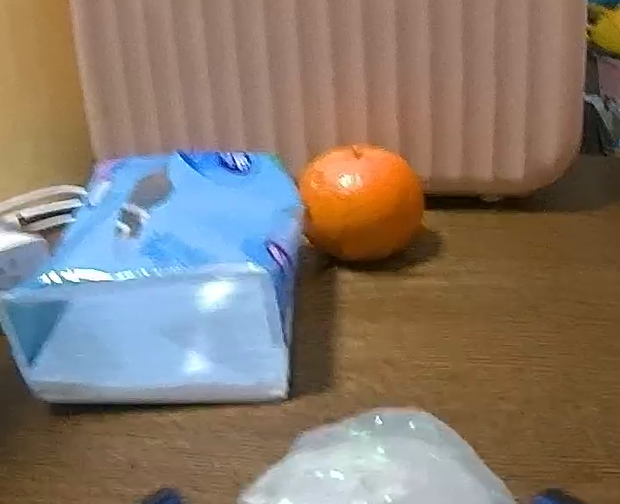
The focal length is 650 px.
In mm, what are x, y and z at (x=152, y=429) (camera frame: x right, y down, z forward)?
(-58, 63, 225)

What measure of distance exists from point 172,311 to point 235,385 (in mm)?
36

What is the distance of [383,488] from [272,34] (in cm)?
29.3

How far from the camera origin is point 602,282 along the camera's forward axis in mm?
297

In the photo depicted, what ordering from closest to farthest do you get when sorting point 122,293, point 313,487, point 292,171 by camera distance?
point 313,487
point 122,293
point 292,171

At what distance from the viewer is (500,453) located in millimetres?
199

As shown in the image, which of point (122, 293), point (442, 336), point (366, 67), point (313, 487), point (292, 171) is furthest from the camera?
point (292, 171)

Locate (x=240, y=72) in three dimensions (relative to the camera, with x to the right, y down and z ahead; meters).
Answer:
(-0.041, -0.104, 0.367)

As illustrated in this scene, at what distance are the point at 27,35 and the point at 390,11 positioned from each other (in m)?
0.242

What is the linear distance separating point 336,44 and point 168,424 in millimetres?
226

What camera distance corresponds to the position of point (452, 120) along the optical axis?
36.0 cm

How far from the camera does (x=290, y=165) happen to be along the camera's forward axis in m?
0.388

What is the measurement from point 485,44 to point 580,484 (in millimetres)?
243

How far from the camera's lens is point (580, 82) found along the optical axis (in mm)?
345

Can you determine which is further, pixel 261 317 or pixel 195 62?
pixel 195 62

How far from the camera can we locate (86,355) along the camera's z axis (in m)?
0.227

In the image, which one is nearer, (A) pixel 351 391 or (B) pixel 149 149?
(A) pixel 351 391

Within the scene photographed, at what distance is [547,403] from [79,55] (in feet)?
1.079

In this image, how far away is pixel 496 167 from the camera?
36.8 cm

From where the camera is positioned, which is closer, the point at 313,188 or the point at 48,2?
the point at 313,188

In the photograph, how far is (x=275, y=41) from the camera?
0.356 m

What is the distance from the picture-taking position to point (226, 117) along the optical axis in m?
0.380

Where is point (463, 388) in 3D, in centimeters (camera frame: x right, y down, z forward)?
(5.6, 5.0, 23.2)
